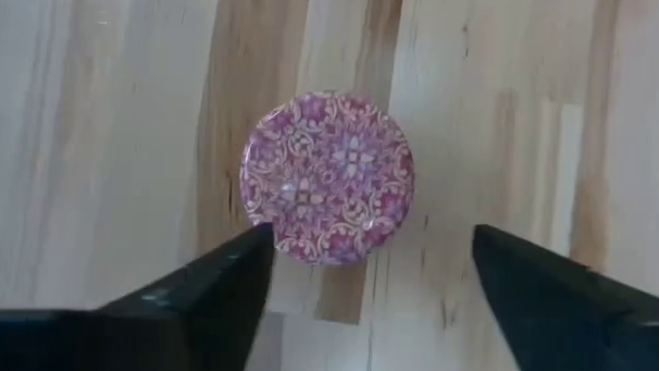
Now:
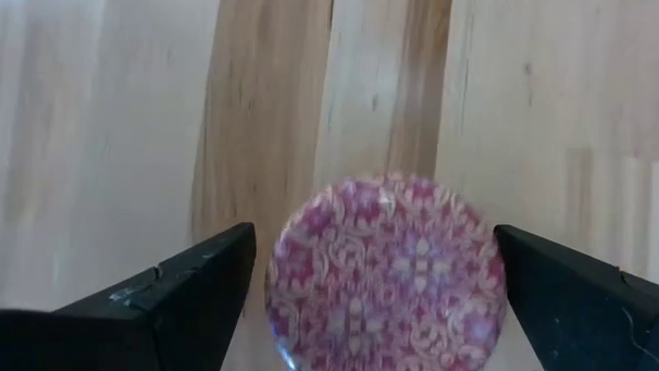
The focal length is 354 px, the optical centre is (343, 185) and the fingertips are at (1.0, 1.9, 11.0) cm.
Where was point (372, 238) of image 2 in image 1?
[319, 135]
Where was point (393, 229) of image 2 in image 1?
[334, 128]
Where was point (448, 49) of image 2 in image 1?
[401, 14]
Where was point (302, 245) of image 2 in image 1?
[269, 137]
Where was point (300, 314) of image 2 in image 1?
[264, 186]
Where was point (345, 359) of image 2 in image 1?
[293, 220]
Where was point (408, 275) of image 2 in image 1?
[343, 163]
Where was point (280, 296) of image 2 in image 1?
[250, 171]
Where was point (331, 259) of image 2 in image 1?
[289, 148]
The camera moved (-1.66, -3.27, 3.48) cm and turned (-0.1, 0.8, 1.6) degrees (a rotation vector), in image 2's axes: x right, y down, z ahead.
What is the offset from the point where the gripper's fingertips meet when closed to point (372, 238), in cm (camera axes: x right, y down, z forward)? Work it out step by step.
In image 1: (319, 135)
Lens distortion: small
With the camera's turn undone = (319, 135) rotated by (0.1, -0.8, -1.6) degrees = (313, 135)
Parallax in y = 135 - 238 = -103 px
Pixels from centre = 135 - 185 = -50 px
Depth = (focal length * move down - pixels from centre * move ahead) / parallax = (354 * (-3.27) - (-50) * 3.48) / (-103) = (-1157.58 - (-174)) / (-103) = -983.58 / (-103) = 9.5 cm
Right of the camera = (x - centre x) * depth / focal length = (372 - 343) * 9.5 / 354 = 0.8 cm
Down from the camera = (y - centre y) * depth / focal length = (238 - 185) * 9.5 / 354 = 1.4 cm
Offset = (right, down, depth) - fingertips = (0.8, 1.4, 9.5) - (1.0, 1.9, 11.0) = (-0.2, -0.5, -1.5) cm
Between the fingers? yes
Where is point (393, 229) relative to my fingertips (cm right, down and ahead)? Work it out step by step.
In image 1: (334, 128)
Lens distortion: small
With the camera's turn undone = (334, 128) rotated by (0.1, -0.8, -1.6) degrees = (327, 128)
Parallax in y = 128 - 229 = -101 px
Pixels from centre = 128 - 185 = -57 px
Depth = (focal length * move down - pixels from centre * move ahead) / parallax = (354 * (-3.27) - (-57) * 3.48) / (-101) = (-1157.58 - (-198.36)) / (-101) = -959.22 / (-101) = 9.5 cm
Right of the camera = (x - centre x) * depth / focal length = (393 - 343) * 9.5 / 354 = 1.3 cm
Down from the camera = (y - centre y) * depth / focal length = (229 - 185) * 9.5 / 354 = 1.2 cm
Offset = (right, down, depth) - fingertips = (1.3, 1.2, 9.5) - (1.0, 1.9, 11.0) = (0.3, -0.7, -1.5) cm
Between the fingers? maybe
